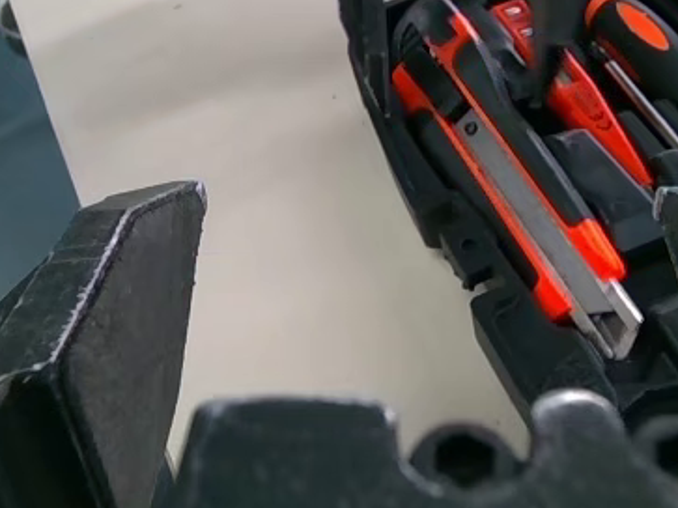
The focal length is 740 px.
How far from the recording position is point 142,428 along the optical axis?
7.6 cm

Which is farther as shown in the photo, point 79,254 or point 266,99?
point 266,99

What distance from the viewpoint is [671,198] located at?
0.10 m

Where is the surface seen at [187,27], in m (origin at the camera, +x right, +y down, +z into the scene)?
(-0.068, -0.102, 0.331)

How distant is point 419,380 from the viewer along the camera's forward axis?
22.9 cm

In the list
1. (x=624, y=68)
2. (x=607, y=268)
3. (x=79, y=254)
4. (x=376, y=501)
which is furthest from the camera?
(x=624, y=68)

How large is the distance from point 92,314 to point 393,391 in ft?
0.56

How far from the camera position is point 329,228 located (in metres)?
0.26

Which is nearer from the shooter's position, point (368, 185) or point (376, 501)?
point (376, 501)

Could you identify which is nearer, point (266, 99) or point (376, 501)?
point (376, 501)

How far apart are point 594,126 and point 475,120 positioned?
0.04 metres

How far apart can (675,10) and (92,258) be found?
0.27 m

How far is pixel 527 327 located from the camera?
21.4 centimetres

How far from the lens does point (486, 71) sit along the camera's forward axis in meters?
0.25

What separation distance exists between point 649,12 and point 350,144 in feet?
0.41

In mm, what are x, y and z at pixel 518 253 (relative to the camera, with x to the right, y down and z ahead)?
(56, -1, 230)

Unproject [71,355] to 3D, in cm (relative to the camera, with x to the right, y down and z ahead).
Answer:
(-2.2, 0.8, 6.3)

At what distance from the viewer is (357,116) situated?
290 mm

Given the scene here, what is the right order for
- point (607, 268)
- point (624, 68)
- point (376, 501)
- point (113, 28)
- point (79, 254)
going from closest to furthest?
point (376, 501) < point (79, 254) < point (607, 268) < point (624, 68) < point (113, 28)

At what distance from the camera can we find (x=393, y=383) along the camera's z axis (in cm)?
22.9

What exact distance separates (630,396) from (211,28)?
232 millimetres

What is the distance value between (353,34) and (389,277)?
0.280ft

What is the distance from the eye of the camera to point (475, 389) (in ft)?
0.74
